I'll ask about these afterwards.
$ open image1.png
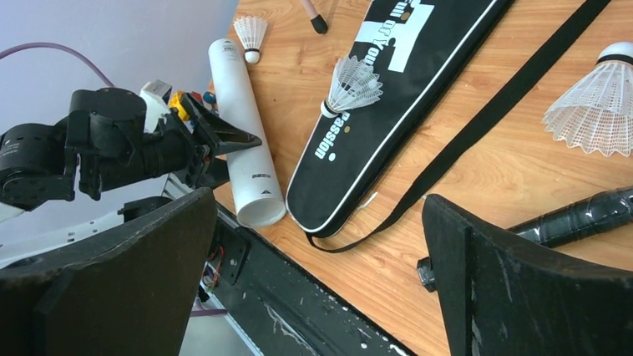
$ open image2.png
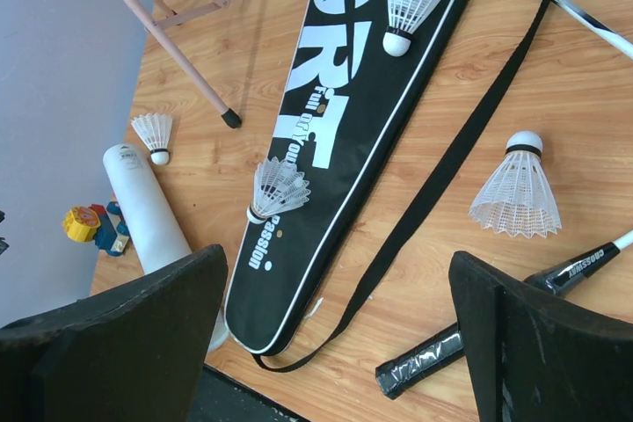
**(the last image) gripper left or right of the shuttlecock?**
left

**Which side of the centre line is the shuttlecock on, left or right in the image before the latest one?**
right

